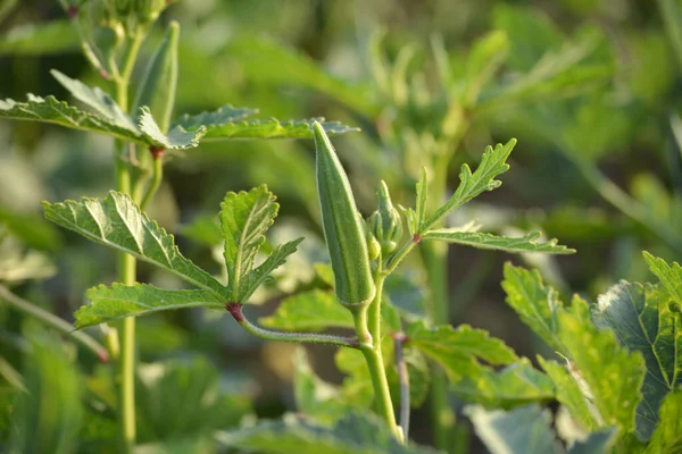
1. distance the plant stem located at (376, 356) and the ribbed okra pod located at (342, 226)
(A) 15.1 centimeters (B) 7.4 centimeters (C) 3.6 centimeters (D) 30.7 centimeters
B
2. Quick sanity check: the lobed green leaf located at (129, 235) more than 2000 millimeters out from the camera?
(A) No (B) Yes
A
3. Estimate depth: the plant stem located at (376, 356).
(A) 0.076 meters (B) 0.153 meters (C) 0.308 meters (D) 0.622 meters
D
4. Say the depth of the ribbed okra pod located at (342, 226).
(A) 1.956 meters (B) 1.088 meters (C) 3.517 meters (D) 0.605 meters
D
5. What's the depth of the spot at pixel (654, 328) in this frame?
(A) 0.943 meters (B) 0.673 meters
B
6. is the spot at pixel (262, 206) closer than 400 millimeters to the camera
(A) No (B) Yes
A
